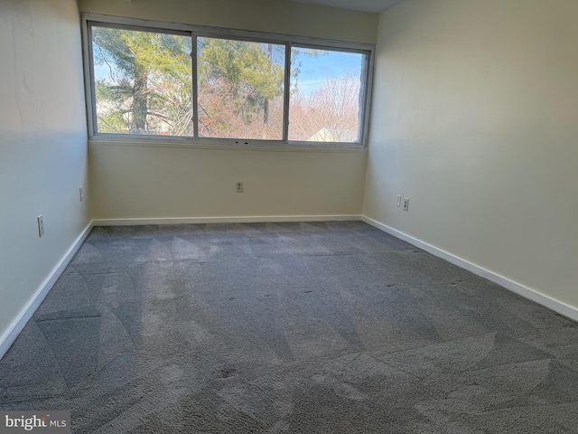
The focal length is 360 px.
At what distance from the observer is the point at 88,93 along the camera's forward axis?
3.47m

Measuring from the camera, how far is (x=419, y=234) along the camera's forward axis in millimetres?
3430

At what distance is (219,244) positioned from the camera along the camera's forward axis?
10.7 ft

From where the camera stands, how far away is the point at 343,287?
2400 mm

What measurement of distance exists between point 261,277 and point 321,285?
0.42 m

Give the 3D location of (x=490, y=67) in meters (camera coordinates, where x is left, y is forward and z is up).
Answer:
(-1.45, 2.59, 1.08)

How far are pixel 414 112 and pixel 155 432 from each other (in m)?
3.27

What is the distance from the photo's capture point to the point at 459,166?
2924 mm

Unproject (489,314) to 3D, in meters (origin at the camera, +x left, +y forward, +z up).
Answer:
(-1.18, 2.12, -0.57)

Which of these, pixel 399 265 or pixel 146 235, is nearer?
pixel 399 265

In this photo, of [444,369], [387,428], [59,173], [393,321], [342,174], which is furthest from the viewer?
[342,174]

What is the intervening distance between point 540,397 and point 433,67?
8.80ft

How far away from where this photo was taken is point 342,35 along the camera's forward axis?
3.94 meters

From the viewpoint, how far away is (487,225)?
8.78 feet

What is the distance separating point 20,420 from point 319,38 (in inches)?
155

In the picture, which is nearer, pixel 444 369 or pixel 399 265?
pixel 444 369

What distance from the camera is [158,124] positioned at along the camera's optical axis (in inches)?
146

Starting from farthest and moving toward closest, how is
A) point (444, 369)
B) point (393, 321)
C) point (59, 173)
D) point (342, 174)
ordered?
point (342, 174) → point (59, 173) → point (393, 321) → point (444, 369)

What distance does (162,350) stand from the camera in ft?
5.38

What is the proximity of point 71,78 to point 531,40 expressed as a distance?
11.2ft

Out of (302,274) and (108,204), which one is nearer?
(302,274)

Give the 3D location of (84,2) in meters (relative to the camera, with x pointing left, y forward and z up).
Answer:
(1.86, 3.28, 1.96)

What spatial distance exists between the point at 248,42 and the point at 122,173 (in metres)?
1.88
